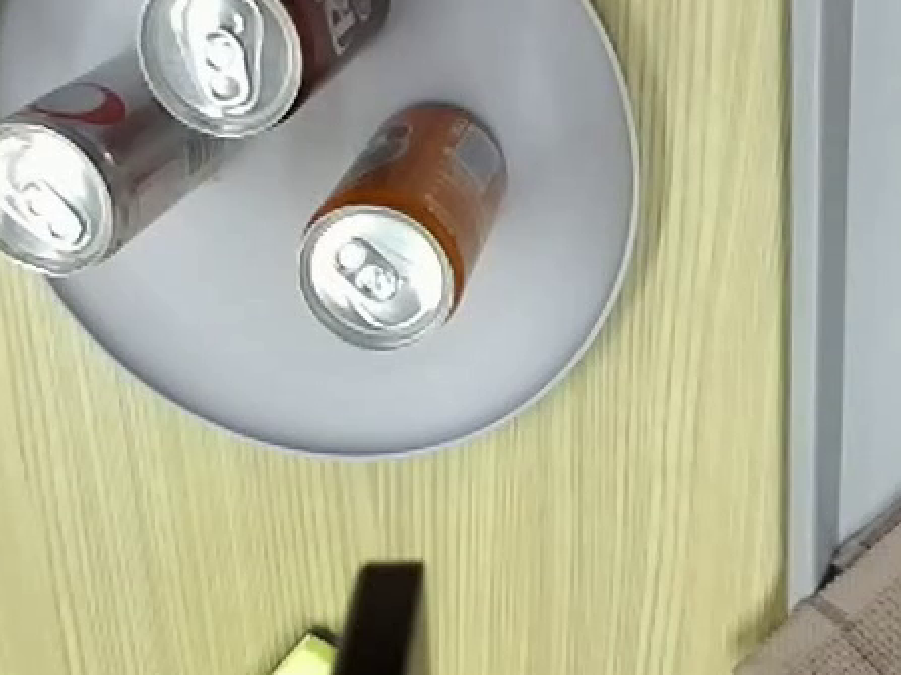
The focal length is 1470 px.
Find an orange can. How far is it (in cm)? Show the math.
Position in the image: (398, 228)
Endpoints: (332, 192), (475, 257)
Apparent size = √((475 - 332)² + (257 - 192)²) = 157 px
Actual size ≈ 5.2 cm
Depth = focal length × actual size / apparent size = 1470 × 5.2 / 157 = 48.7 cm
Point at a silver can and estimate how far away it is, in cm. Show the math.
Position in the image: (83, 168)
Endpoints: (31, 102), (139, 230)
Apparent size = √((139 - 31)² + (230 - 102)²) = 167 px
Actual size ≈ 5.4 cm
Depth = focal length × actual size / apparent size = 1470 × 5.4 / 167 = 47.5 cm
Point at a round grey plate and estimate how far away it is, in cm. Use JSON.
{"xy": [190, 309], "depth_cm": 63.2}
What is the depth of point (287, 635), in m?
0.722
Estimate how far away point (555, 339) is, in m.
0.600
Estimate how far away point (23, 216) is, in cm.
50.3
